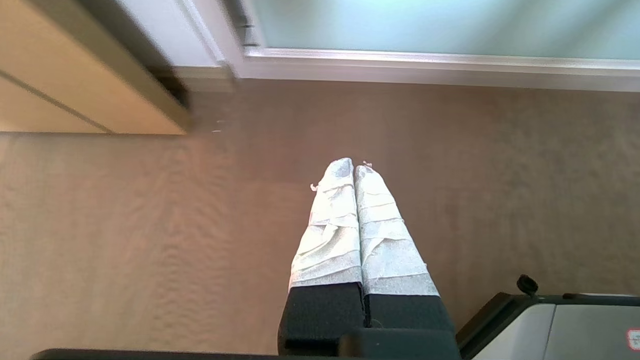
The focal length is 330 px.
how far away is the spot at (233, 160) from the camera in this shot
Measure in cm. Digits only. 69.5
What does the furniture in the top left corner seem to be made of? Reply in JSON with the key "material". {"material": "wood"}
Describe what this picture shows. A gripper with two closed fingers wrapped in whitish tape points over a brown floor, with light wooden furniture at the top left, a frosted panel in a pale frame along the top, and a grey and black object at the bottom right.
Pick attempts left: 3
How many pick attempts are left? 3 pick attempts
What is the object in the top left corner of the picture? It looks like a piece of light wooden furniture, such as a cabinet or drawer unit.
Give me the range from the camera to the point seen at (51, 78). Measure in cm. Digits only. 47.3
